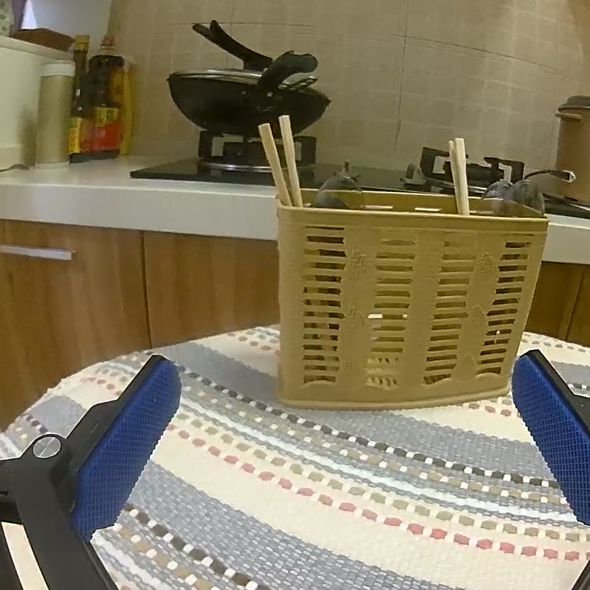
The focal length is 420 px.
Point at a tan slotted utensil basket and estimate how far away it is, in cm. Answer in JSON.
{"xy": [407, 301], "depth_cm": 26.3}
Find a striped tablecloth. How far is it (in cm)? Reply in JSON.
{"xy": [361, 513], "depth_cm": 19.1}
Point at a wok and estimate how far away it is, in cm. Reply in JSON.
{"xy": [245, 100], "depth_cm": 61.1}
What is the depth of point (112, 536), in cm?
14.8
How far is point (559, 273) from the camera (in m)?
0.52
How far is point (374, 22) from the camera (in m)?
0.95
